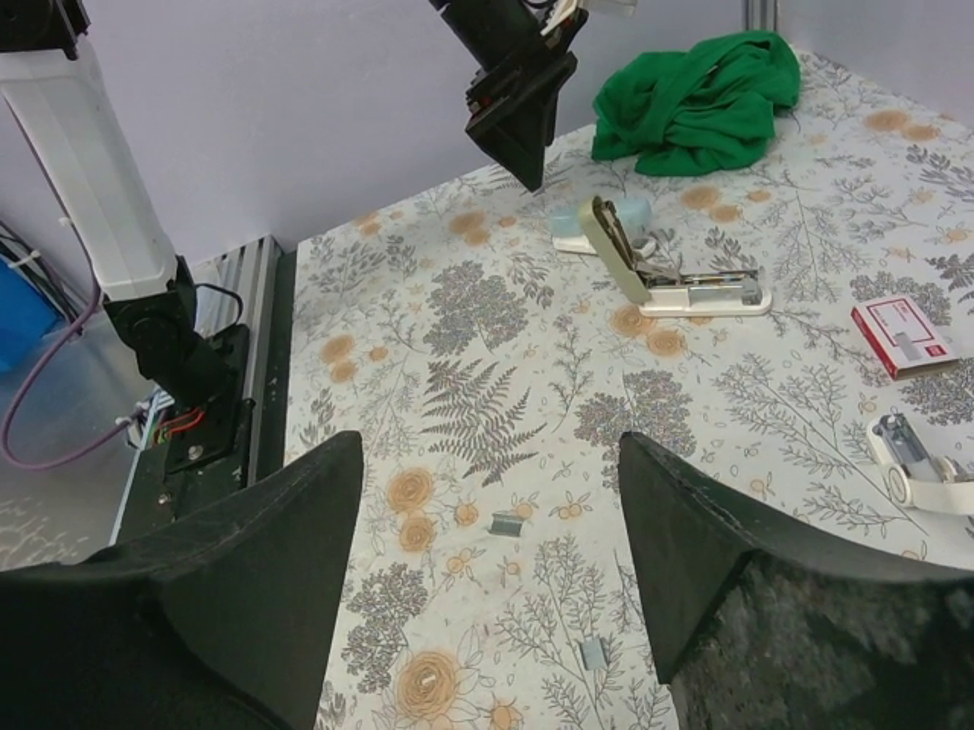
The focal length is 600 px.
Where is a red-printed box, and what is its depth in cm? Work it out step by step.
Position in the image: (894, 326)
Opposite edges: (877, 353), (928, 319)
Apparent size = sqrt((928 - 877)^2 + (353 - 319)^2) = 61 px
Physical size: about 4.4 cm
Distance from the camera = focal length * physical size / apparent size = 600 * 4.4 / 61 = 43.3 cm
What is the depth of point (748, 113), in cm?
59.9
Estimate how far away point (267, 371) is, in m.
0.637
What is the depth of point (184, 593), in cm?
6.5
